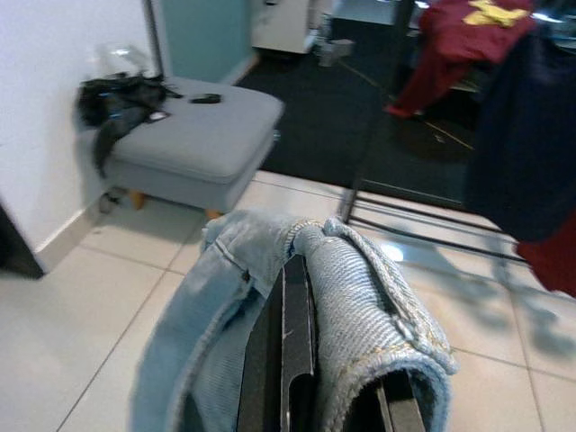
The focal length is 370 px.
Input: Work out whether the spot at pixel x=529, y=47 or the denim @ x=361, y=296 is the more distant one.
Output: The spot at pixel x=529, y=47.
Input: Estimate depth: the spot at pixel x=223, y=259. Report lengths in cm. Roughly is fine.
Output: 14 centimetres.
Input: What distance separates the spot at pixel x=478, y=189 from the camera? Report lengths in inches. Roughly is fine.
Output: 41 inches.
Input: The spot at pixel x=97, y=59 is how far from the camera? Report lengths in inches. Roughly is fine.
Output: 39 inches.
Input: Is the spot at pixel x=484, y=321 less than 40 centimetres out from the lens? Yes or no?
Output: No.
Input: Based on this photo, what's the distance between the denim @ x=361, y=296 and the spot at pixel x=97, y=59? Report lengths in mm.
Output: 1157 millimetres.
